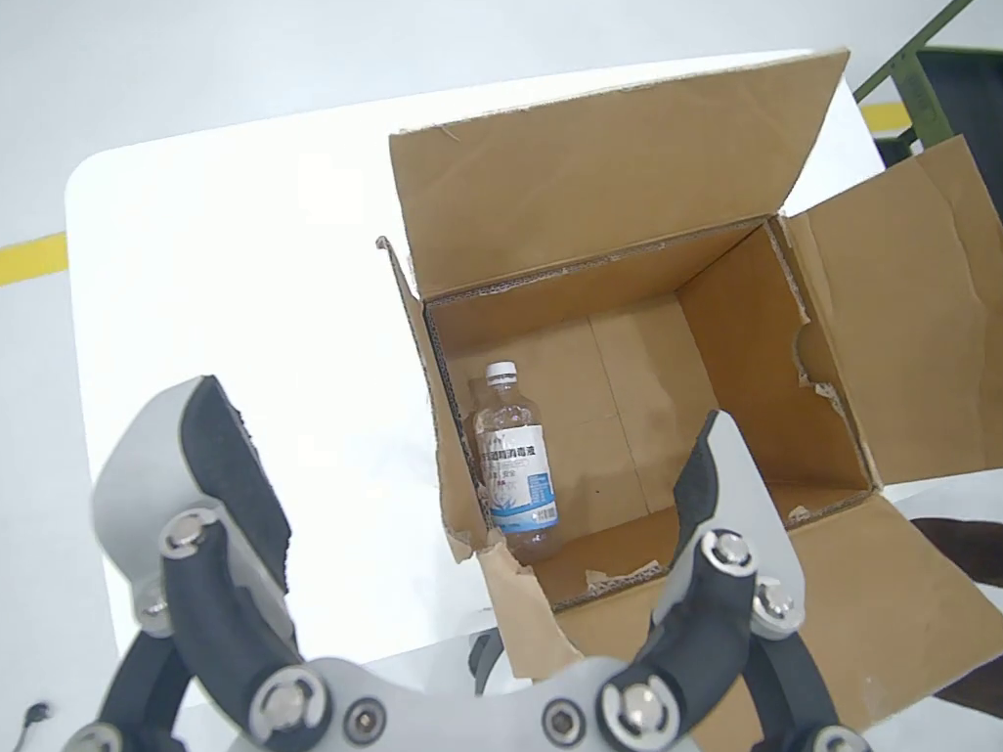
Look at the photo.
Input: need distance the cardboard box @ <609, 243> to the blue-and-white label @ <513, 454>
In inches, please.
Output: 7.6 inches
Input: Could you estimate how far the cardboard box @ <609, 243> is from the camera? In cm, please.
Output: 35.1 centimeters
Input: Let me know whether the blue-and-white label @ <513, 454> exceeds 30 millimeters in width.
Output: yep
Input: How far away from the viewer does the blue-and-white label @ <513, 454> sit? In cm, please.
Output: 41.7 centimeters
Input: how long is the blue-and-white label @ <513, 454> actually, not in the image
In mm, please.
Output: 90 millimeters
